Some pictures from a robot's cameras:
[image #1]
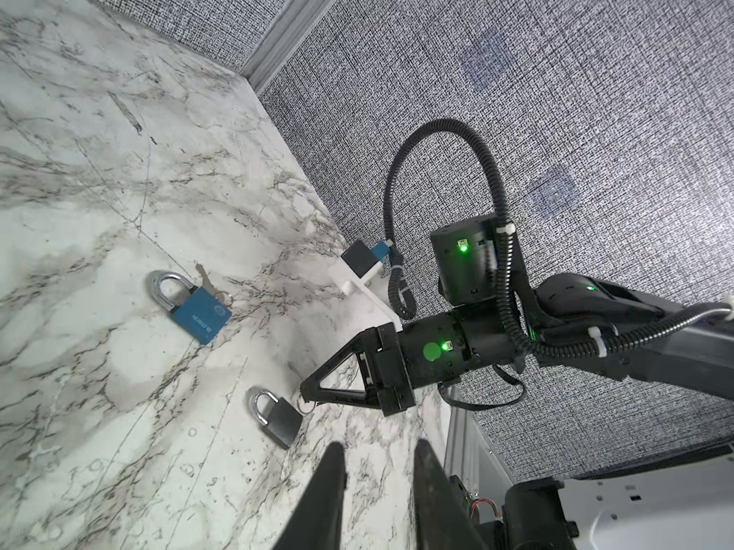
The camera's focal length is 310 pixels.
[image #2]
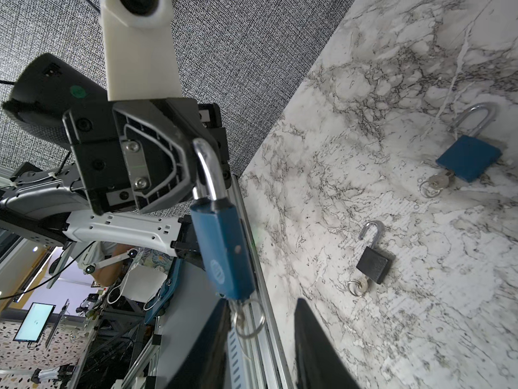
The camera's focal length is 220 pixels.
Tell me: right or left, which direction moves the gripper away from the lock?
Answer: left
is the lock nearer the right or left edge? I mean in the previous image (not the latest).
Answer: left
